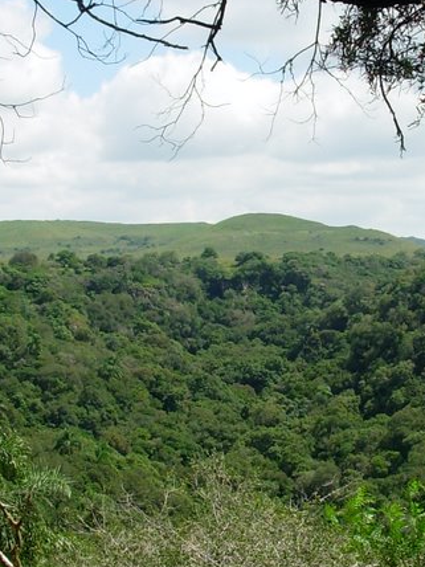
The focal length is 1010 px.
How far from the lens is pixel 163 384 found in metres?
56.3

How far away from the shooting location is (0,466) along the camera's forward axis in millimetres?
20360

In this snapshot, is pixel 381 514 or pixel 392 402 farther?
pixel 392 402

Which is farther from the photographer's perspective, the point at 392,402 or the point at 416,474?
the point at 392,402

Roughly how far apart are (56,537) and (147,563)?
12.2ft

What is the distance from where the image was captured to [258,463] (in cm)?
4072

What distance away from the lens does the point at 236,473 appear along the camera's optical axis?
61.8 ft

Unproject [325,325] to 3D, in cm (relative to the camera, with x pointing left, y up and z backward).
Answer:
(-793, -295, -7095)

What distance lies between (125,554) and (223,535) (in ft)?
5.48

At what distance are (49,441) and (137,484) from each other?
8509mm

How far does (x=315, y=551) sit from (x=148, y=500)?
9.04 m

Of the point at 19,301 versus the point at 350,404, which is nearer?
the point at 350,404

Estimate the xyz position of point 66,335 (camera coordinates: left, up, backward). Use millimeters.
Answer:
(8024, -2941, -57715)

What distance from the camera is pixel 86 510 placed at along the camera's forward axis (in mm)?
20864

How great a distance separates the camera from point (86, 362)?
53.5 m

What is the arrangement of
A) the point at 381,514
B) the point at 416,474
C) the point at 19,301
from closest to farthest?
the point at 381,514
the point at 416,474
the point at 19,301

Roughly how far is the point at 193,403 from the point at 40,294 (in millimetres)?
14791

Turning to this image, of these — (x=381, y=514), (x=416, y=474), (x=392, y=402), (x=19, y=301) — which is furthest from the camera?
(x=19, y=301)

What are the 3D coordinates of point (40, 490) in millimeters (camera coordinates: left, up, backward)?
(3357, -4089, -20389)

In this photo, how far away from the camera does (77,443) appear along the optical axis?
4011 cm

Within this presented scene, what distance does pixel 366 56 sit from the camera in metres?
3.87

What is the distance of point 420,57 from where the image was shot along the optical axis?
3.93 m

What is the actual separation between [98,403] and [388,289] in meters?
23.4
